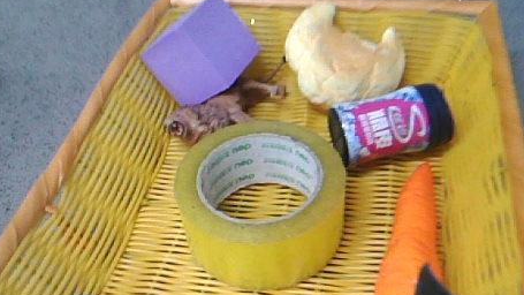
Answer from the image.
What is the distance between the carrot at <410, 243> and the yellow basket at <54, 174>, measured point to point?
0.232 m.
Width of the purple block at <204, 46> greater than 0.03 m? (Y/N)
Y.
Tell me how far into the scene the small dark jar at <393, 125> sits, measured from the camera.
0.397 m.
